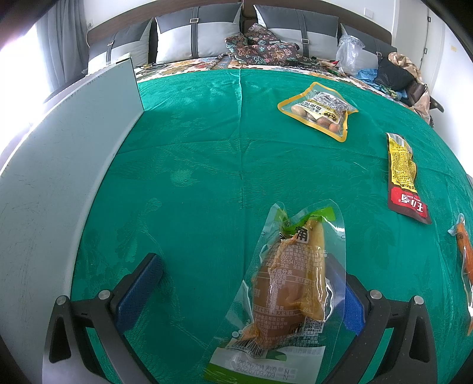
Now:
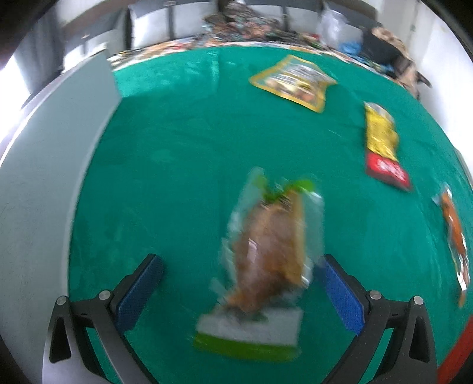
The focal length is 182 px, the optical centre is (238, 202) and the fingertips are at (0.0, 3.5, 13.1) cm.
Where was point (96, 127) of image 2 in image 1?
[115, 137]
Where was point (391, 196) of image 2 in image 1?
[410, 229]
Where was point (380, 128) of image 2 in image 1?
[401, 159]
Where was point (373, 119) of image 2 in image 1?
[394, 150]
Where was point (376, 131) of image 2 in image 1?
[397, 162]
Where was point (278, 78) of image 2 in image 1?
[304, 105]
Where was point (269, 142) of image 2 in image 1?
[294, 171]
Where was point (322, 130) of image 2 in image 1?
[345, 160]
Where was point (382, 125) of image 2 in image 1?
[402, 156]
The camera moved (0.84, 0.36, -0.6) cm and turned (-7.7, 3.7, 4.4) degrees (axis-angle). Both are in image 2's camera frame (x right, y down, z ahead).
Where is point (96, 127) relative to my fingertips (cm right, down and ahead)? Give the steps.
Same point in image 1: (115, 137)
Lens distortion: too large to triangulate
Depth by eye ≈ 16.3 cm
Right of the camera ≈ -18.1 cm
Down from the camera ≈ -9.5 cm
From the fingertips = (right, down, depth) - fingertips = (-18.1, -9.5, 16.3) - (0.0, 3.5, 13.1) = (-18.1, -13.0, 3.2) cm
Would the fingertips close on that exact spot? no
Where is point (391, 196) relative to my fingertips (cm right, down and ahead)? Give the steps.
Same point in image 1: (410, 229)
Lens distortion: too large to triangulate
Depth by eye ≈ 13.8 cm
Right of the camera ≈ 15.6 cm
Down from the camera ≈ -0.6 cm
From the fingertips = (right, down, depth) - fingertips = (15.6, -0.6, 13.8) - (0.0, 3.5, 13.1) = (15.6, -4.1, 0.7) cm
Would the fingertips close on that exact spot? no
